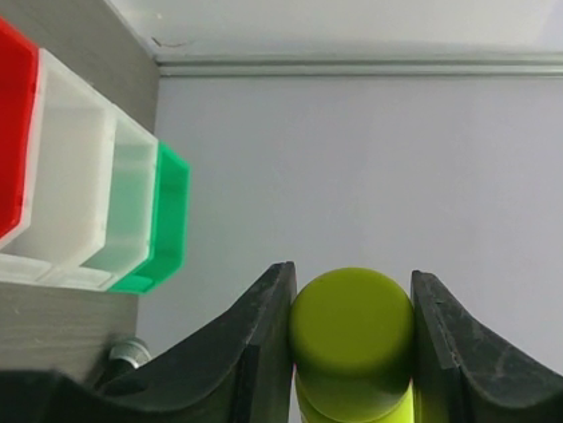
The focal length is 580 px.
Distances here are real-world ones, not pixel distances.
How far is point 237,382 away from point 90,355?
27.53 inches

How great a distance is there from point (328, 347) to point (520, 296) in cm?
78.4

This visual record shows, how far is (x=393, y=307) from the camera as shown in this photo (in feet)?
0.407

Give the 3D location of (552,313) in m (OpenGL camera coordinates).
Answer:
(0.399, -0.151, -0.806)

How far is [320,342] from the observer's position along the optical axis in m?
0.121

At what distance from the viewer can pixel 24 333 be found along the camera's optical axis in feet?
1.954

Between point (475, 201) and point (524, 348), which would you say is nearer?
point (524, 348)

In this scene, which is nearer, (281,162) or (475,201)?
(475,201)

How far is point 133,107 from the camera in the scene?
843mm

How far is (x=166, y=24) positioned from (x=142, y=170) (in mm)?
267

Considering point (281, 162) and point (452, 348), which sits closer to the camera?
point (452, 348)

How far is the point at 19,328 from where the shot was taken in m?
0.586

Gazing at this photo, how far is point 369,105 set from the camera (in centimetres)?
91.1

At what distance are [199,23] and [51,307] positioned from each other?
1.430 feet

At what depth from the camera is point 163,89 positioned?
0.960 metres

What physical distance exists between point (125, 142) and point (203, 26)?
255mm

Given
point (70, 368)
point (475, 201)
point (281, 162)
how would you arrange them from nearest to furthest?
point (70, 368), point (475, 201), point (281, 162)

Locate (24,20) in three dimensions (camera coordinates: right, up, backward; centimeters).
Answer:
(-24.6, 18.5, -59.3)

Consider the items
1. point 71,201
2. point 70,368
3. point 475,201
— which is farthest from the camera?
point 475,201

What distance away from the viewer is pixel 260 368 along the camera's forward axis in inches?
3.43

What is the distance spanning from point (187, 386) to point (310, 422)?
0.271 ft

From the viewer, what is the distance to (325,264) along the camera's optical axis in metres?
0.869

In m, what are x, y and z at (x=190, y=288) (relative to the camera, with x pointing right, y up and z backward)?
(-0.132, -0.114, -0.888)
